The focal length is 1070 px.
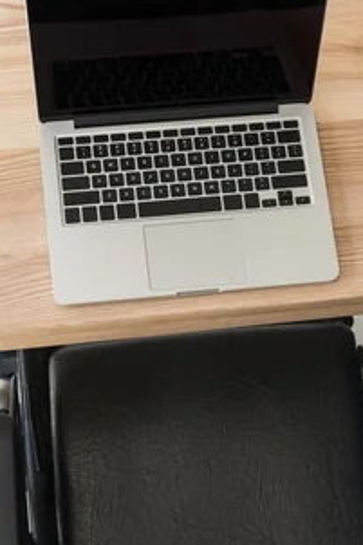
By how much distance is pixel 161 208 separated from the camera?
1.09 m

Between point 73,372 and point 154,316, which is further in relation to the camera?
point 73,372

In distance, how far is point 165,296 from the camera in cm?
107

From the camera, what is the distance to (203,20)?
102 cm

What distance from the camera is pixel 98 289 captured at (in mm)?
1063

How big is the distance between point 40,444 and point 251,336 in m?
0.29

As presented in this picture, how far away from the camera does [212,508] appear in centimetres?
125

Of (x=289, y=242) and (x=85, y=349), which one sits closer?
(x=289, y=242)

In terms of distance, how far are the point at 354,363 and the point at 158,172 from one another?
38 centimetres

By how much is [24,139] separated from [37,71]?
0.09 m

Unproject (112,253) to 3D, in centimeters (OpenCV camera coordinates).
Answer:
(-7, -2, 108)

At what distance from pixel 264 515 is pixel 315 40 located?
1.80 feet

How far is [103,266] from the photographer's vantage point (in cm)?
107

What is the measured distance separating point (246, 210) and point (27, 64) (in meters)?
0.28

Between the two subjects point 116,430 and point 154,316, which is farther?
point 116,430

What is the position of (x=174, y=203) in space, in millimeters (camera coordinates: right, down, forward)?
(-7, -70, 1094)

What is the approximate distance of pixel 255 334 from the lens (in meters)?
1.31

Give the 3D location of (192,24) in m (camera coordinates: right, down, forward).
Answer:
(0.01, -0.23, 1.03)

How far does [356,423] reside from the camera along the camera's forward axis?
1.28m

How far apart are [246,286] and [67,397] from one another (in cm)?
31

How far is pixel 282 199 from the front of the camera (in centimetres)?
111
